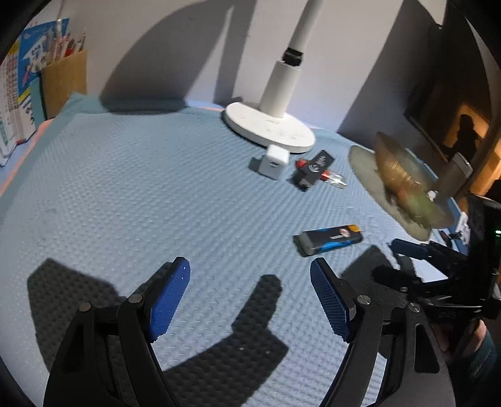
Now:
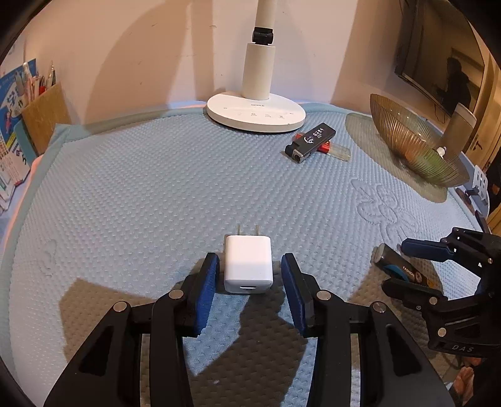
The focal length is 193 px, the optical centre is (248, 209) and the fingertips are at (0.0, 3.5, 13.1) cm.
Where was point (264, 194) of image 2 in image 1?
[272, 207]
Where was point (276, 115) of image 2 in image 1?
[288, 135]
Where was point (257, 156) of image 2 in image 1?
[267, 171]
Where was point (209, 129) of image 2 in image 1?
[224, 135]
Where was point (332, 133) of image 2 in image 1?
[331, 161]
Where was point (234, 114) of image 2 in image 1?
[250, 126]
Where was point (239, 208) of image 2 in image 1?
[248, 216]
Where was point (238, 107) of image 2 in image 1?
[255, 119]
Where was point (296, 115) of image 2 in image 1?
[306, 139]
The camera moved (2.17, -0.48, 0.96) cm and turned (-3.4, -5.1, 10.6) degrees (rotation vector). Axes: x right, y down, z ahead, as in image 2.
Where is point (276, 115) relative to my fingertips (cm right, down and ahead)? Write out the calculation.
Match in image 1: (288, 135)
Lens distortion: small
Corrected for the turn = (288, 135) rotated by (3.4, 5.1, -10.6) degrees = (291, 112)
Parallax in x = 291 - 276 = 15 px
Pixels from centre = 291 - 248 = 43 px
Depth = (focal length * move right - pixels from centre * move ahead) / parallax = (193 * 2.17 - 43 * 0.96) / 15 = (418.81 - 41.28) / 15 = 377.53 / 15 = 25.2 cm
Right of the camera ≈ 4.0 cm
Down from the camera ≈ -13.6 cm
Offset = (right, down, depth) - fingertips = (4.0, -13.6, 25.2) - (0.0, 3.5, 13.1) = (4.0, -17.1, 12.1) cm
Between the fingers? no
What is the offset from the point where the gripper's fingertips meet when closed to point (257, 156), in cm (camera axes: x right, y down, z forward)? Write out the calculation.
Match in image 1: (267, 171)
Lens distortion: small
Corrected for the turn = (267, 171) rotated by (3.4, 5.1, -10.6) degrees = (276, 154)
Parallax in x = 276 - 257 = 19 px
Pixels from centre = 276 - 248 = 28 px
Depth = (focal length * move right - pixels from centre * move ahead) / parallax = (193 * 2.17 - 28 * 0.96) / 19 = (418.81 - 26.88) / 19 = 391.93 / 19 = 20.6 cm
Right of the camera = (x - centre x) * depth / focal length = (257 - 248) * 20.6 / 193 = 1.0 cm
Down from the camera = (y - centre y) * depth / focal length = (156 - 209) * 20.6 / 193 = -5.7 cm
Offset = (right, down, depth) - fingertips = (1.0, -5.7, 20.6) - (0.0, 3.5, 13.1) = (1.0, -9.2, 7.5) cm
Between the fingers? no
